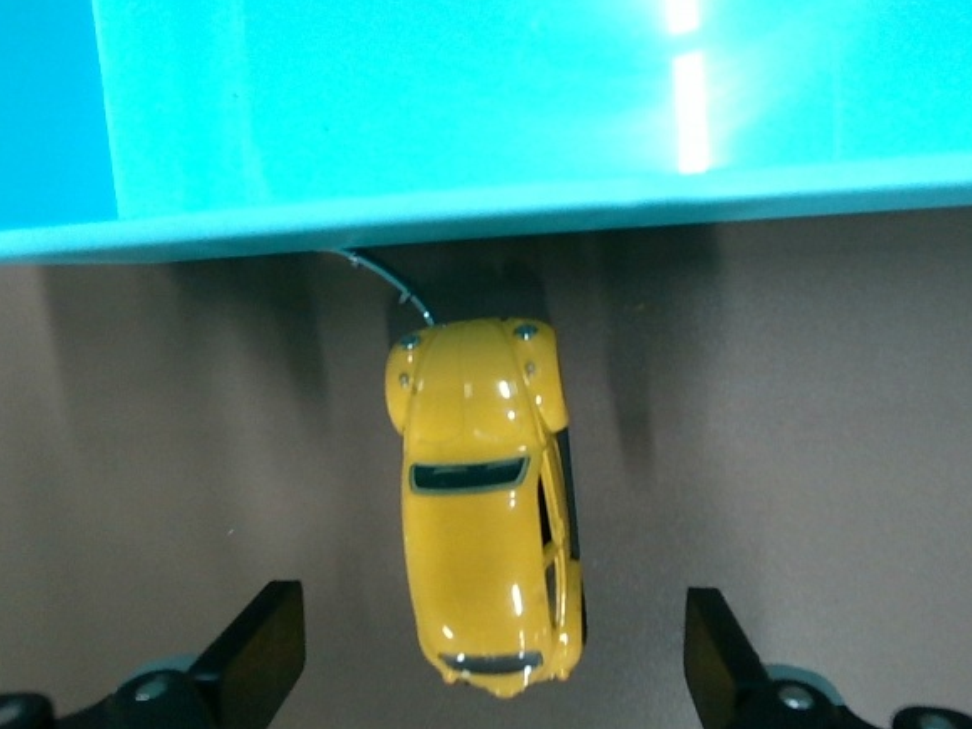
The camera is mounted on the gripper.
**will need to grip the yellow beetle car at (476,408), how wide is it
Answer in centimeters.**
Around 4.6 cm, I'd say.

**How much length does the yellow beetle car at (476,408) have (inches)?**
close to 3.9 in

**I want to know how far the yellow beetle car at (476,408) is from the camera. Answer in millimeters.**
Close to 164 mm.

